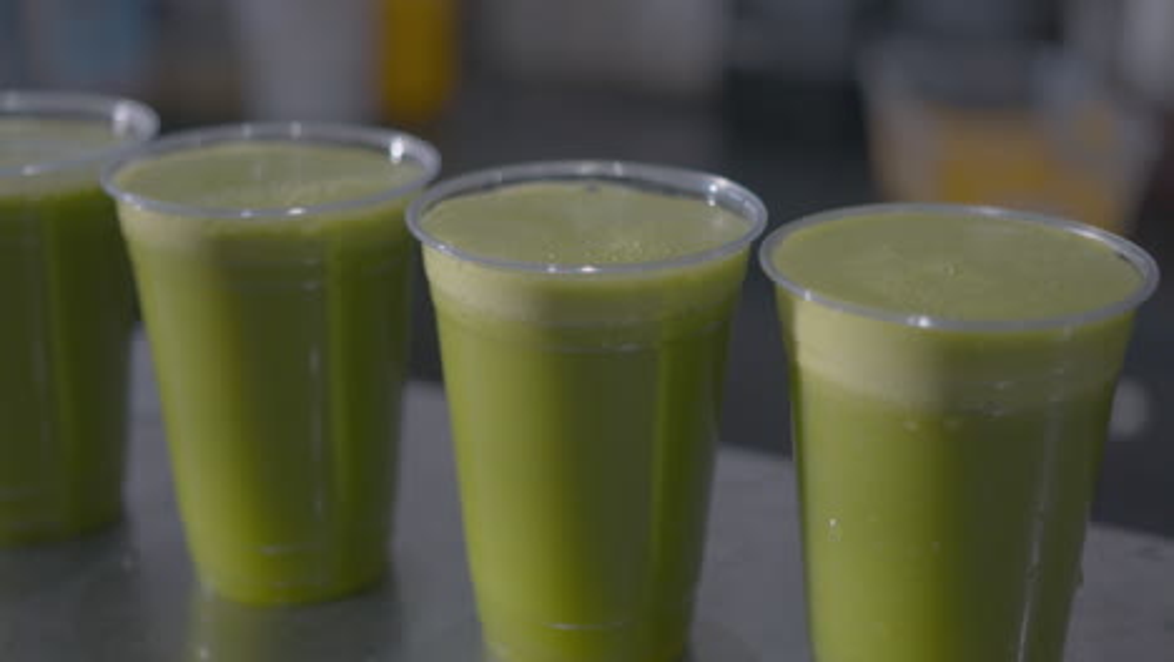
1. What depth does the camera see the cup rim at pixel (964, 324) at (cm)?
The camera is 50.6 cm from the cup rim at pixel (964, 324).
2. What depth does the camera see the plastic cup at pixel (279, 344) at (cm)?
The camera is 59.5 cm from the plastic cup at pixel (279, 344).
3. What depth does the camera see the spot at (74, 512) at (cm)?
The camera is 66.3 cm from the spot at (74, 512).
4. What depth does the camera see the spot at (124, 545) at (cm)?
The camera is 65.7 cm from the spot at (124, 545).
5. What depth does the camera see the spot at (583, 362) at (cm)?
The camera is 54.6 cm from the spot at (583, 362).
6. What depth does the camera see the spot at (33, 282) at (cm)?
The camera is 63.3 cm from the spot at (33, 282).
